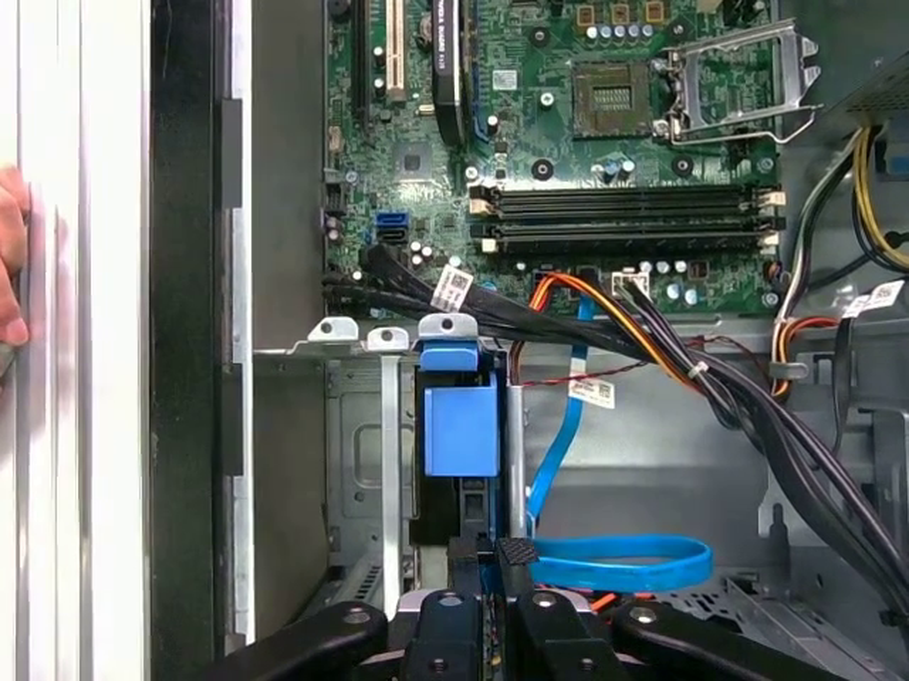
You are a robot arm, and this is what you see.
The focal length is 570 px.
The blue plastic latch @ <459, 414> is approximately 2.1 cm in width.
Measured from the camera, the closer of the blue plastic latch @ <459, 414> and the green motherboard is the blue plastic latch.
